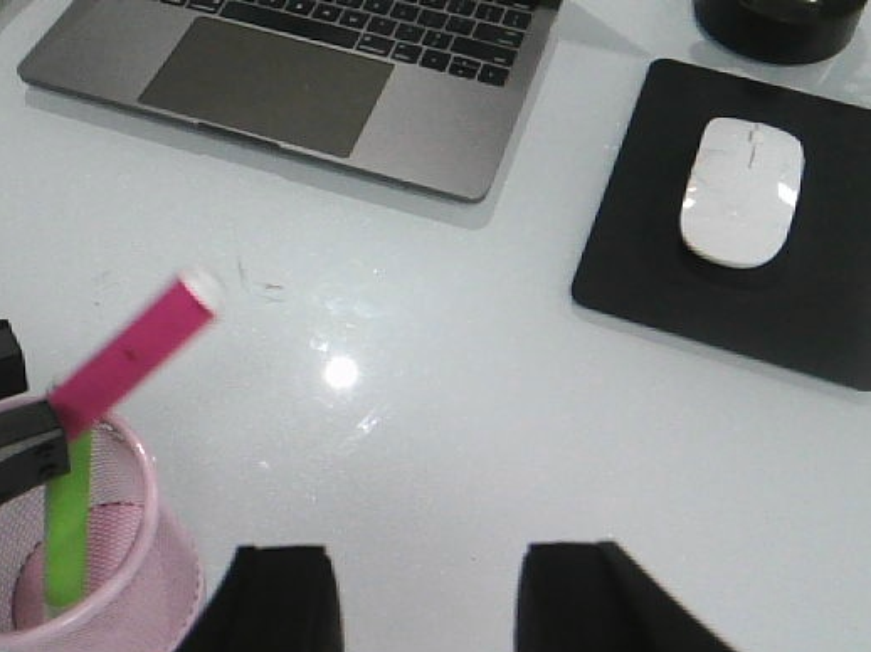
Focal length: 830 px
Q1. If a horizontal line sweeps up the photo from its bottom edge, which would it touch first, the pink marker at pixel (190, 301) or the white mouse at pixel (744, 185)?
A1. the pink marker

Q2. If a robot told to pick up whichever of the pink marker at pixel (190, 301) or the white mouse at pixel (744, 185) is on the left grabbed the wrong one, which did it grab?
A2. the white mouse

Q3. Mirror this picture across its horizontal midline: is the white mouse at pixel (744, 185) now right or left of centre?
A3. right

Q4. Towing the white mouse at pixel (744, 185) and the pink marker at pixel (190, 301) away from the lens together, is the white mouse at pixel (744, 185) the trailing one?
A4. no

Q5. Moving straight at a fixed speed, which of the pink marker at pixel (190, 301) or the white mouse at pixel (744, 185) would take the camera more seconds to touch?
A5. the white mouse

